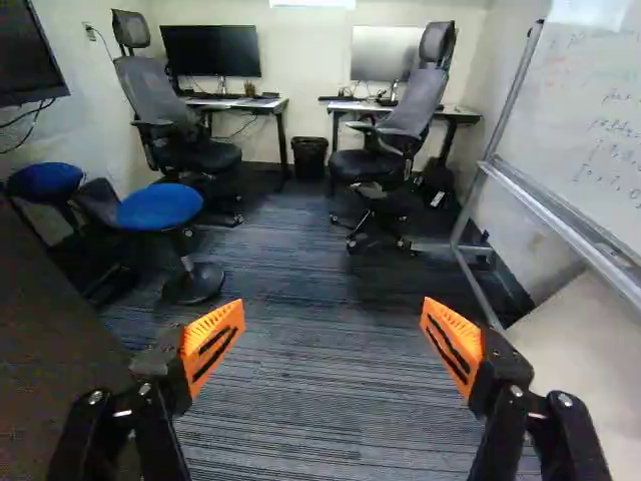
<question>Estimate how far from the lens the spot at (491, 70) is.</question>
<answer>5.9 ft</answer>
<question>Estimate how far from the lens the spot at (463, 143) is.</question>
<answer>7.1 ft</answer>
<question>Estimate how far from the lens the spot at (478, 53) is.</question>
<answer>6.5 ft</answer>
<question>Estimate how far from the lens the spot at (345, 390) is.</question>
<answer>3.2 ft</answer>
